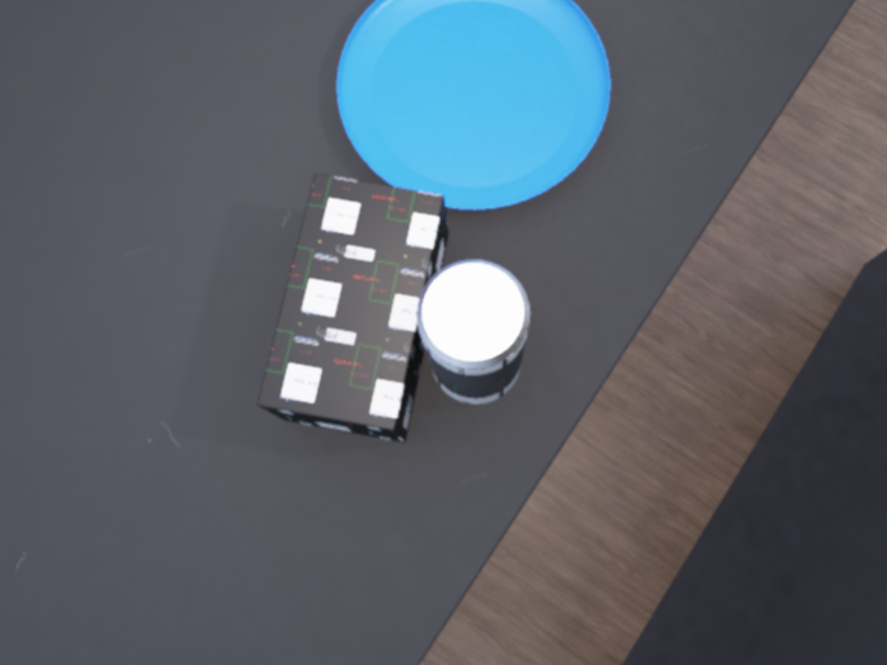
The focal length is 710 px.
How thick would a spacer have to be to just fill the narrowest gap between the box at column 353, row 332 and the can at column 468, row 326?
about 0.6 cm

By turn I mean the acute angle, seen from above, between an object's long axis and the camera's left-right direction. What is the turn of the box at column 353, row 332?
about 79 deg

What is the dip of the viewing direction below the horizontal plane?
about 74 deg

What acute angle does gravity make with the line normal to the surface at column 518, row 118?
about 0 deg

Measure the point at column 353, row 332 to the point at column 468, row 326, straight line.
about 9.6 cm

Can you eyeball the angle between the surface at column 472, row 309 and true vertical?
about 90 deg

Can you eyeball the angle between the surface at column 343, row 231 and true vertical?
about 90 deg

